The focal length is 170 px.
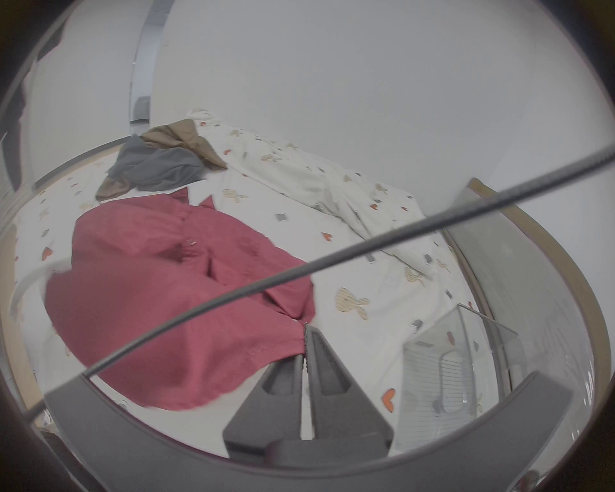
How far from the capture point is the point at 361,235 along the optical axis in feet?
1.700

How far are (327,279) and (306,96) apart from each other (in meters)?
1.056

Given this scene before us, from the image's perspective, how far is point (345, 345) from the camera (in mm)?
259

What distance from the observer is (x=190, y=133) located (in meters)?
0.452

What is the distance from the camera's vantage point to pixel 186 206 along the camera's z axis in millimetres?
310

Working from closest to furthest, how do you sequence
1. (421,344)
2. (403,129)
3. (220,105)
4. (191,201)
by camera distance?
(421,344), (191,201), (403,129), (220,105)

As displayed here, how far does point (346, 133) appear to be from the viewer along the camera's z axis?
2.800 ft

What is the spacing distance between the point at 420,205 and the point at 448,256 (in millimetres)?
450

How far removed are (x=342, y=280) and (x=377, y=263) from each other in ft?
0.493

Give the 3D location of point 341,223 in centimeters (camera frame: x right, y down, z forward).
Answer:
(11.7, -7.9, 55.4)

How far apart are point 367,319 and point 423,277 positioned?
0.306 meters

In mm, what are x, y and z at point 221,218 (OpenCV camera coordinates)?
(-172, -55, 307)

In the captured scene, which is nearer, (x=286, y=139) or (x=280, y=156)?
(x=280, y=156)

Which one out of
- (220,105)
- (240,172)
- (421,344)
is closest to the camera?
(421,344)

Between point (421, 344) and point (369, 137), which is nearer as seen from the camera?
point (421, 344)

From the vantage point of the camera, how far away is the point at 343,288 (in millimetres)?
354

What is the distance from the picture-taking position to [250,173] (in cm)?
63.4

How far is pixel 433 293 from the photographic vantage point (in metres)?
0.422

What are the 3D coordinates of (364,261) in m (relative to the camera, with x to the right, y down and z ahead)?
(0.158, 0.042, 0.438)

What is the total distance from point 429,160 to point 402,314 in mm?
977

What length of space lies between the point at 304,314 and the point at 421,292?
388 mm

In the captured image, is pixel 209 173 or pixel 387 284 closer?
pixel 387 284

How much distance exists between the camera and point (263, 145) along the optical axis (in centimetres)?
73.8
